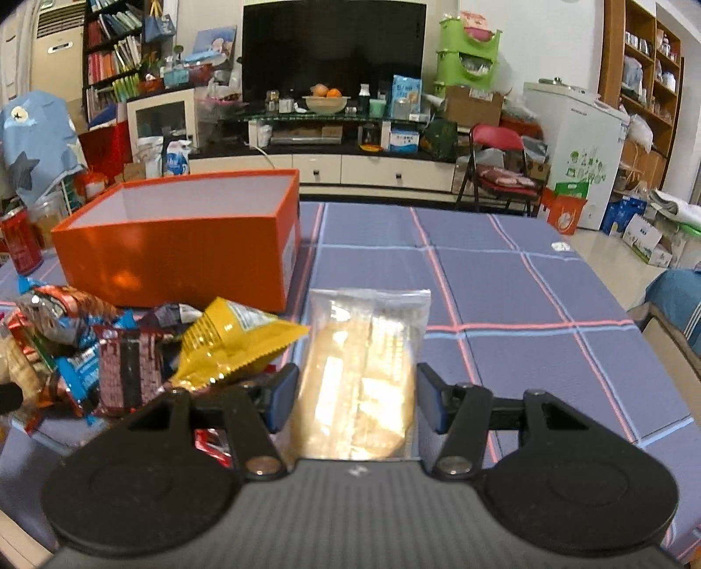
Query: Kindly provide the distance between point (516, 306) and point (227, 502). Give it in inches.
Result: About 14.6in
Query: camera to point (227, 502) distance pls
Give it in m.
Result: About 0.045m
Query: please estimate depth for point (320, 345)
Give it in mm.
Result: About 138mm
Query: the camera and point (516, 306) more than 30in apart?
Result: No
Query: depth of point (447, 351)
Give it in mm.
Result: About 294mm
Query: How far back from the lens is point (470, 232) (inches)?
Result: About 20.1in
